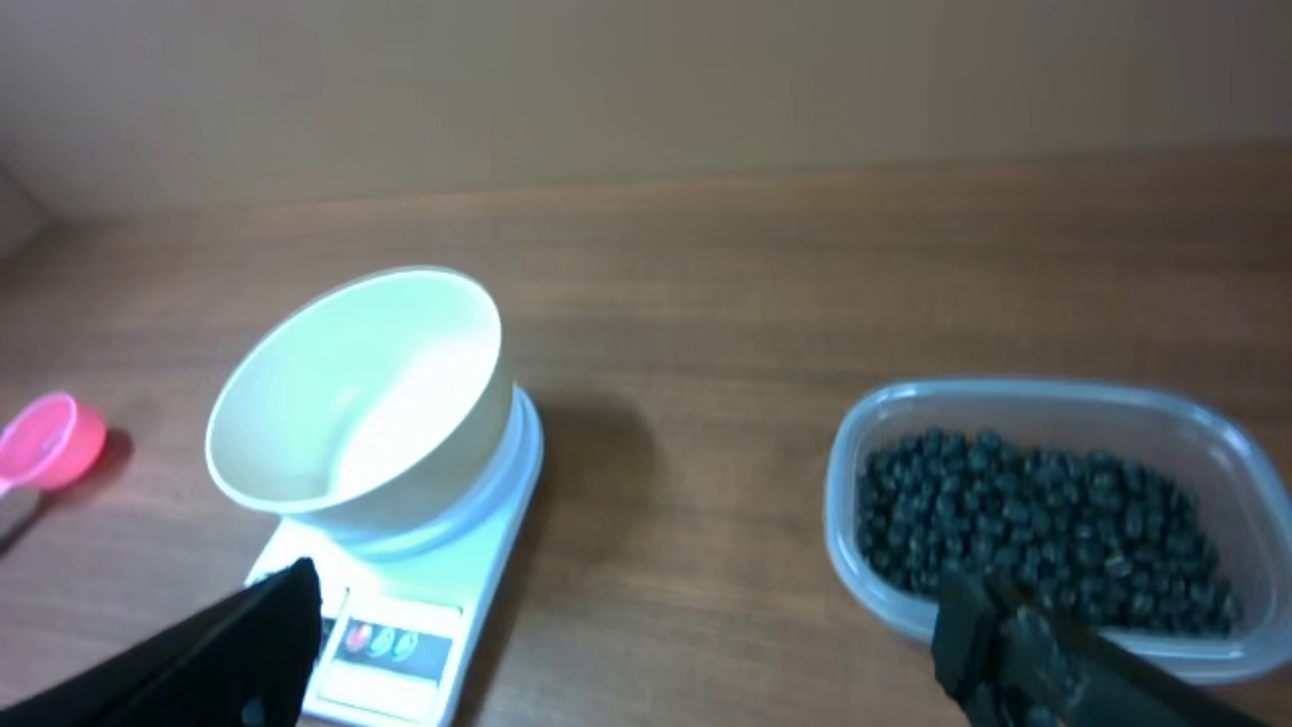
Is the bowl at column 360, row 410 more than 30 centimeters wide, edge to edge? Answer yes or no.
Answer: no
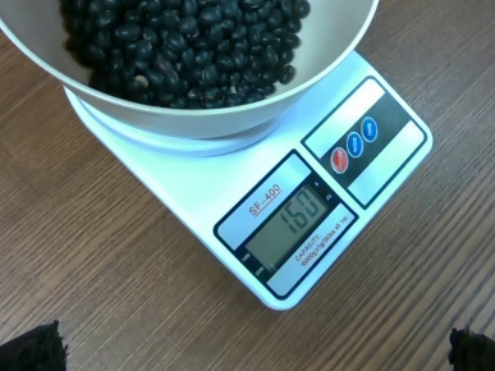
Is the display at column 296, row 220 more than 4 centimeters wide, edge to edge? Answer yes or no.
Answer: no
